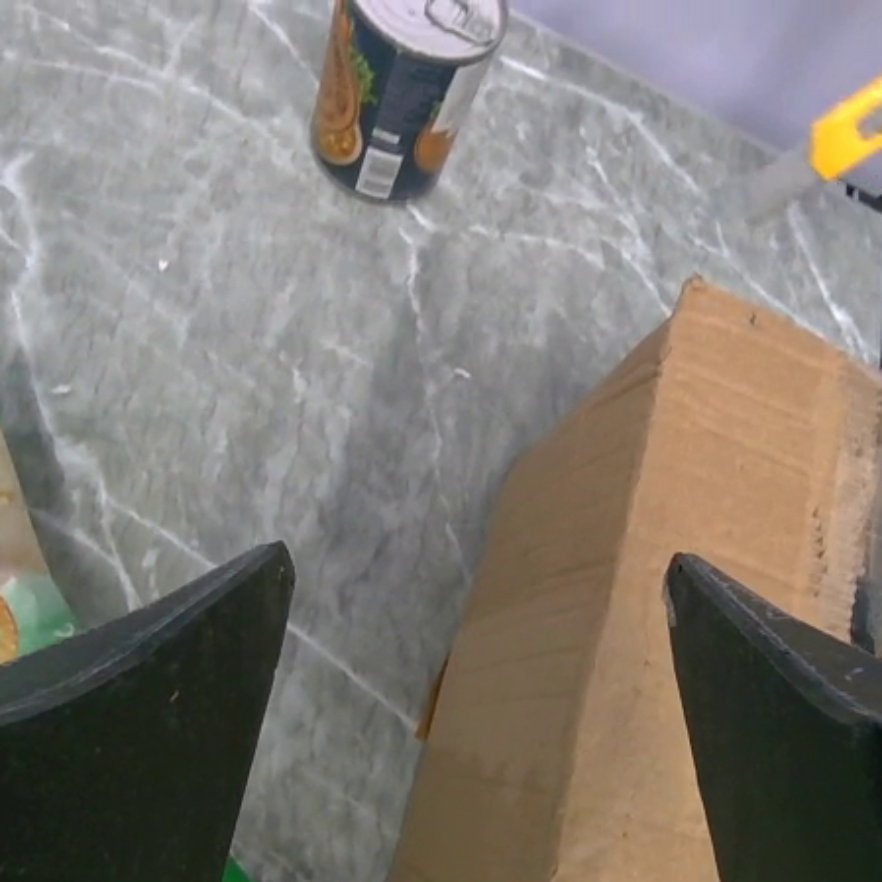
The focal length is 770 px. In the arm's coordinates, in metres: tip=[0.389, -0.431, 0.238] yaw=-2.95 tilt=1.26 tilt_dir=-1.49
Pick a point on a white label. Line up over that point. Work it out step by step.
White label: pixel (462, 89)
Spot straight below the gripper: (329, 676)
Error right in the image: about 0.022 m
Error up in the image: about 0.251 m
Image right, in the arm's axes = (cos(yaw), sin(yaw)) = (cos(-2.95), sin(-2.95)) = (-0.982, -0.190)
Image up, in the arm's axes = (-sin(yaw), cos(yaw)) = (0.190, -0.982)
Move = error right * image right + error up * image up = 0.022 * (-0.982, -0.190) + 0.251 * (0.190, -0.982) = (0.026, -0.251) m
Target = tip + move = (0.389, -0.431) + (0.026, -0.251) = (0.415, -0.682) m
Distance to move = sqrt(0.026^2 + (-0.251)^2) = 0.252 m
Lined up before the move (within 0.02 m)? 0.252 >= 0.02, so no
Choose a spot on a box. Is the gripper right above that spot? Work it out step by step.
Box: pixel (737, 442)
Spot straight below the gripper: (329, 676)
Error right in the image: about 0.090 m
Error up in the image: about 0.056 m
Image right, in the arm's axes = (cos(yaw), sin(yaw)) = (cos(-2.95), sin(-2.95)) = (-0.982, -0.190)
Image up, in the arm's axes = (-sin(yaw), cos(yaw)) = (0.190, -0.982)
Move = error right * image right + error up * image up = 0.090 * (-0.982, -0.190) + 0.056 * (0.190, -0.982) = (-0.078, -0.072) m
Target = tip + move = (0.389, -0.431) + (-0.078, -0.072) = (0.311, -0.503) m
Distance to move = sqrt((-0.078)^2 + (-0.072)^2) = 0.106 m
Lined up (within 0.02 m)? 0.106 >= 0.02, so no
